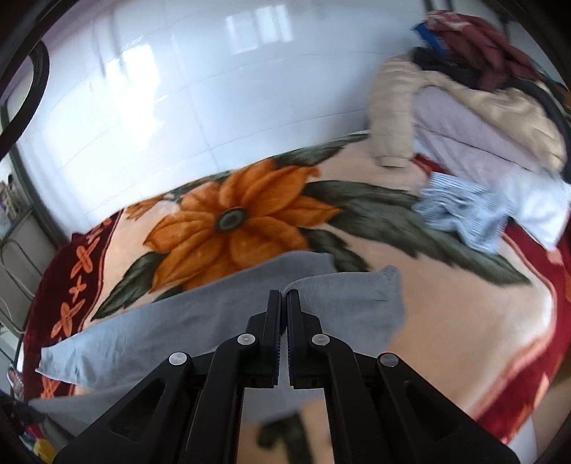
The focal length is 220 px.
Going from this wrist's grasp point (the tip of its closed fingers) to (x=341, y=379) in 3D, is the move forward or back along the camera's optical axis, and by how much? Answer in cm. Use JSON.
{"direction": "back", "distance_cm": 7.2}

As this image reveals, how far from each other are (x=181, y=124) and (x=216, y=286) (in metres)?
0.586

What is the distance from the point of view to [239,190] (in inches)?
22.24

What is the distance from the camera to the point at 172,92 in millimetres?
518

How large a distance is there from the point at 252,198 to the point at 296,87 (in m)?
0.443

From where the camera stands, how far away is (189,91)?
53.7cm

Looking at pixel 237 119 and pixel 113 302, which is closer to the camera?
pixel 113 302

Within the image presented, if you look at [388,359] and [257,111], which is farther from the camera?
[257,111]

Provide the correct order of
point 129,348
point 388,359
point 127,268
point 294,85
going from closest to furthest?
point 388,359 → point 129,348 → point 127,268 → point 294,85

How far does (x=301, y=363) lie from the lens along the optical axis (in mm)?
71

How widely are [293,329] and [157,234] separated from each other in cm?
56.9

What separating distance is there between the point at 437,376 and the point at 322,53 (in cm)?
88.6

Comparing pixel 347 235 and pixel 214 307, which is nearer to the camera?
pixel 214 307

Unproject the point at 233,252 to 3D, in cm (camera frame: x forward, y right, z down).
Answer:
(43.5, -10.6, 2.5)

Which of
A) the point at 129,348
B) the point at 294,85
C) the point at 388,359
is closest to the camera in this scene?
the point at 388,359

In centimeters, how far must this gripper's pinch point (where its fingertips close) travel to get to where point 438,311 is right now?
22.5

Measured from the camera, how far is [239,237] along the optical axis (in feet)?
1.537

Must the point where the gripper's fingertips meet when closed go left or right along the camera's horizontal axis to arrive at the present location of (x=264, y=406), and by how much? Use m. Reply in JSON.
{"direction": "left", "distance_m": 0.026}

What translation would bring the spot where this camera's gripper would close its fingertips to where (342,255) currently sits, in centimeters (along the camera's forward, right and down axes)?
(21.0, 8.6, -1.3)

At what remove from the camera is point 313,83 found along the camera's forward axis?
0.625 m

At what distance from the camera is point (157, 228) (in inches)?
21.40

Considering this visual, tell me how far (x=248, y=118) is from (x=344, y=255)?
586 mm

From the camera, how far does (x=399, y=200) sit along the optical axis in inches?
16.19

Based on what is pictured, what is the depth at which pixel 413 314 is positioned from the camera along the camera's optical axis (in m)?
0.232

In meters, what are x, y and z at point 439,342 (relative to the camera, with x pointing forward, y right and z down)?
(0.201, 0.189, 0.126)

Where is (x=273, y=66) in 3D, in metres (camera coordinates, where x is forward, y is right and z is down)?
(0.555, -0.040, -0.567)

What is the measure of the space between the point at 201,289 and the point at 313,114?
69.7 cm
